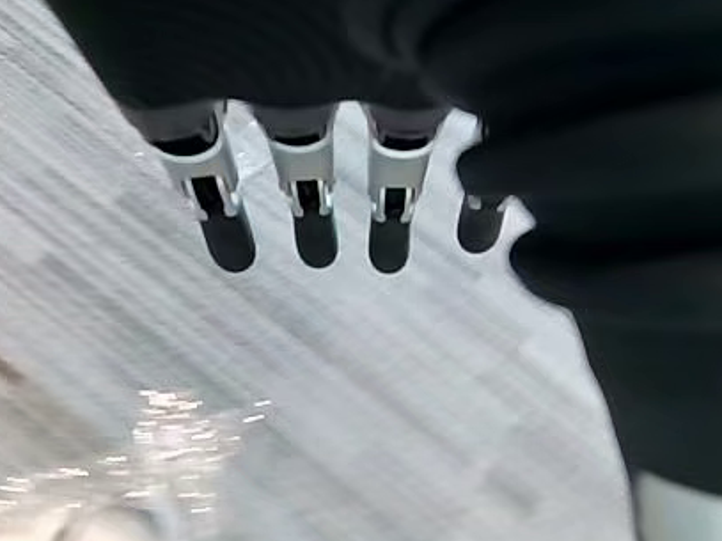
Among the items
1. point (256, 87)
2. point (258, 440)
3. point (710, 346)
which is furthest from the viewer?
point (258, 440)

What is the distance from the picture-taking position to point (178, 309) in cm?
57.3

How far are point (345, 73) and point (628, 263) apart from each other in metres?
0.052

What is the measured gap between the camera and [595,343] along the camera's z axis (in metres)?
0.072

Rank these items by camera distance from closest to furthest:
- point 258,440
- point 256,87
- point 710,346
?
point 710,346
point 256,87
point 258,440

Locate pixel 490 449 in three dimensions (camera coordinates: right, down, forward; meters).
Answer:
(0.140, 0.195, 0.569)

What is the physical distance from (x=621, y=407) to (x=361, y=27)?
0.203ft

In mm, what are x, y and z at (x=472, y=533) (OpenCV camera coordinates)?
(116, 273, 539)

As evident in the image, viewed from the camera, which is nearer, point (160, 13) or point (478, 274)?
point (160, 13)

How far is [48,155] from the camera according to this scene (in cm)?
60.8

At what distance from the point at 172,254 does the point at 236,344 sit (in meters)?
0.122

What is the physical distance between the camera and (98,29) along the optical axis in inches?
3.27

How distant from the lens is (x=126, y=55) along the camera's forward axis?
8.7 centimetres

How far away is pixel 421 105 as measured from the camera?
10.6cm

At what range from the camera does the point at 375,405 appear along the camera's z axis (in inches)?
22.48

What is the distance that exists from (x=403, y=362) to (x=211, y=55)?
0.528m

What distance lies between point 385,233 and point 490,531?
0.474 meters

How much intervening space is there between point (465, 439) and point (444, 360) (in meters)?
0.088

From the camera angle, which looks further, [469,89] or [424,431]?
[424,431]

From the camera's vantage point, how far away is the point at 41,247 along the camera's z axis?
1.885 feet

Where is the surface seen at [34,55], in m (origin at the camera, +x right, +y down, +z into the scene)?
(-0.378, -0.246, 0.646)

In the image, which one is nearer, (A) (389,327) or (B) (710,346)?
(B) (710,346)

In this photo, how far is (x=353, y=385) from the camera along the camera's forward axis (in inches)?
22.64
